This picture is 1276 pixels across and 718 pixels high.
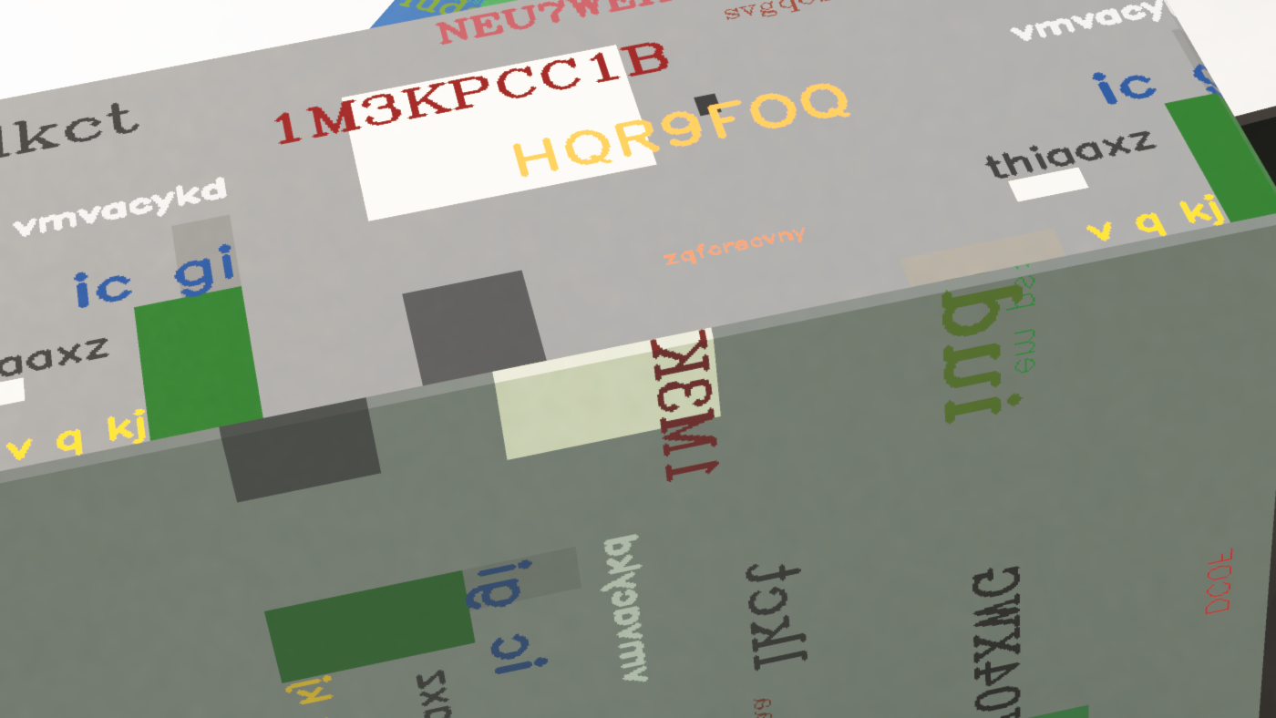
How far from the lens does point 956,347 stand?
30.6cm

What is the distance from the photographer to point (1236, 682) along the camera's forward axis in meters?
0.350

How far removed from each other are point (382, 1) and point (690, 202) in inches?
16.42

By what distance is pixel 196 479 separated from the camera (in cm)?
29.7

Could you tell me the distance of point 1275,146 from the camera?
56.5 cm

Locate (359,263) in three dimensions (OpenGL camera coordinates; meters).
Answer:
(-0.028, 0.010, -0.311)

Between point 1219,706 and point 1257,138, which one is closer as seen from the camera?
point 1219,706

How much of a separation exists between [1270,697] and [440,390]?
27.6 centimetres

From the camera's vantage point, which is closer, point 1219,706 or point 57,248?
point 57,248

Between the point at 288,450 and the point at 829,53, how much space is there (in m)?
0.076

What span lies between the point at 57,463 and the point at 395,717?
0.171ft

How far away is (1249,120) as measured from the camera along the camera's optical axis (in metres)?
0.561

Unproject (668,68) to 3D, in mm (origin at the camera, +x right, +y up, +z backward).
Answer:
(3, 31, -331)

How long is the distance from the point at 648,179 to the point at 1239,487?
7.2 centimetres

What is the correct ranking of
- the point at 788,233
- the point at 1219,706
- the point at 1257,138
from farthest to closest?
the point at 1257,138 > the point at 1219,706 > the point at 788,233

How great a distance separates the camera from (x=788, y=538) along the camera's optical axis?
12.58 inches

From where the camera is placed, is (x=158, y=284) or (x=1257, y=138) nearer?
(x=158, y=284)

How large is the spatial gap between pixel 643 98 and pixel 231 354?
0.055m

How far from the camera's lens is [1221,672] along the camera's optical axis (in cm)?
34.8

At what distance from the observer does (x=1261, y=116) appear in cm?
56.2

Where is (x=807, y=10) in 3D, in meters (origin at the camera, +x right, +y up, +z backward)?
(0.019, 0.038, -0.336)

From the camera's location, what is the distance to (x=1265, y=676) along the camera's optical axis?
0.537 m

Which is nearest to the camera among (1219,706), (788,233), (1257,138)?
(788,233)
